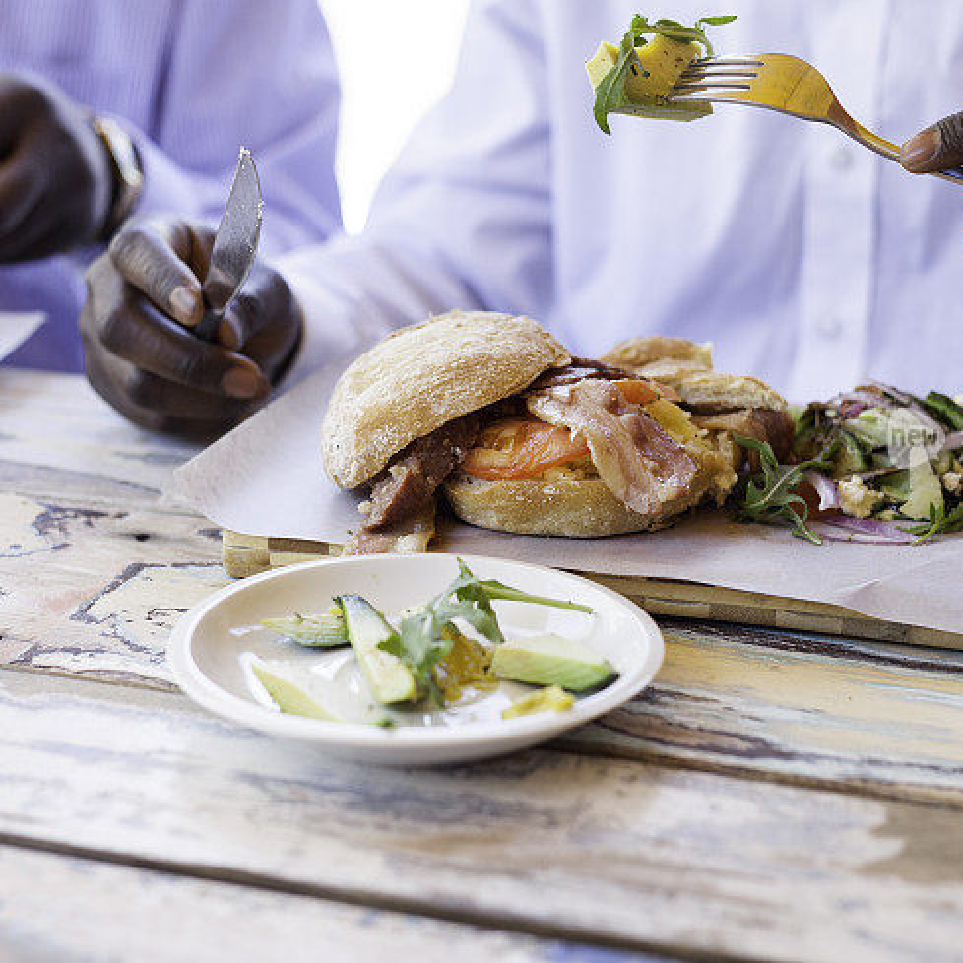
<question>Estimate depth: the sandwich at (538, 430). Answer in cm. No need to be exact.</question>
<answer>78 centimeters.</answer>
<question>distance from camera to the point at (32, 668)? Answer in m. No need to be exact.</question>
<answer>0.67 meters.</answer>
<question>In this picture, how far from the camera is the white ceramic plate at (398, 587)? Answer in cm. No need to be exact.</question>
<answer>69 centimeters.</answer>
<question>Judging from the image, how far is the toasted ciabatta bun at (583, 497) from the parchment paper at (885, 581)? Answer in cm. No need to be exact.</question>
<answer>12 centimeters.</answer>
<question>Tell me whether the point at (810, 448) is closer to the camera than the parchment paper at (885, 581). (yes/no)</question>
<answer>No.</answer>
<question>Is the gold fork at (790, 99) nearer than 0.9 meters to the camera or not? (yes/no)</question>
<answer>Yes.</answer>
